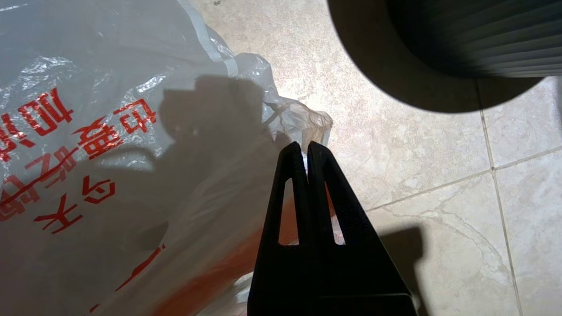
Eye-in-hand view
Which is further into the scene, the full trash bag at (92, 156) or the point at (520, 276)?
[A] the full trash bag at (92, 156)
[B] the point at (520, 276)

[B]

